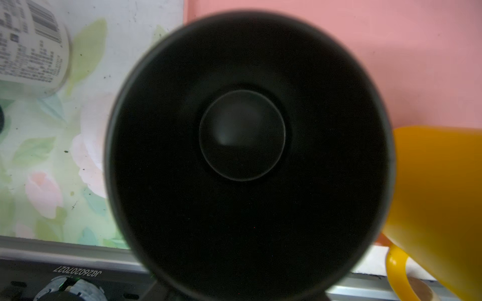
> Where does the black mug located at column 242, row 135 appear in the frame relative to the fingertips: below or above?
Above
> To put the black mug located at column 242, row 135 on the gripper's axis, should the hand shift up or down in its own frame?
Up
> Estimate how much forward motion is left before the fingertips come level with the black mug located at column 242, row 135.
5.7 centimeters
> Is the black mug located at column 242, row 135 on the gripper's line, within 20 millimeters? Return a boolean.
False
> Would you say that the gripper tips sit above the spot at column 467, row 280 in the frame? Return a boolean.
True
